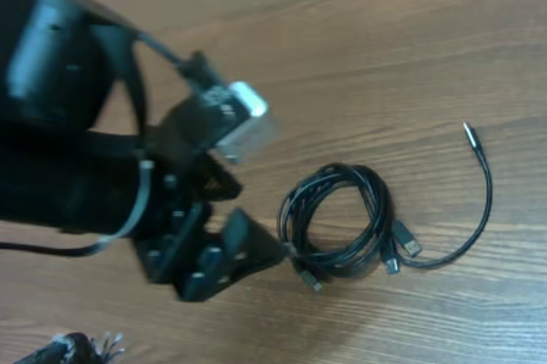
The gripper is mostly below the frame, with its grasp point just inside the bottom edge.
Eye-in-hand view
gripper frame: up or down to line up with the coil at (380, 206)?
down
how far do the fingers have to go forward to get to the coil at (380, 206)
around 35.4 cm
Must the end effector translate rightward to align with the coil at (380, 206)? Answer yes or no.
yes
